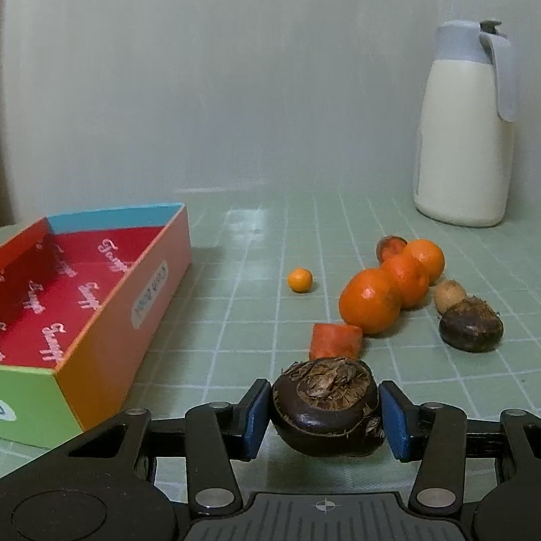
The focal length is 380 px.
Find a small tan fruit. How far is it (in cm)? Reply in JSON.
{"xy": [450, 295], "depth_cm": 26.0}
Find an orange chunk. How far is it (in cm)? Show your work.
Pixel: (335, 340)
Edge pixels: (311, 341), (363, 341)
Size in the image = 363 − 311 = 52 px
Real size ≈ 3.1 cm
Depth = focal length × real size / size in the image = 380 × 3.1 / 52 = 22.7 cm
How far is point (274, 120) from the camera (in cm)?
50.6
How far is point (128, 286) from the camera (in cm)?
20.0
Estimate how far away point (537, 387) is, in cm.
20.3
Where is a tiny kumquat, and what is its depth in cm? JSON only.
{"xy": [300, 280], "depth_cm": 29.6}
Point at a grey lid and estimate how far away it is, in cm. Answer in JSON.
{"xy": [457, 42], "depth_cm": 35.6}
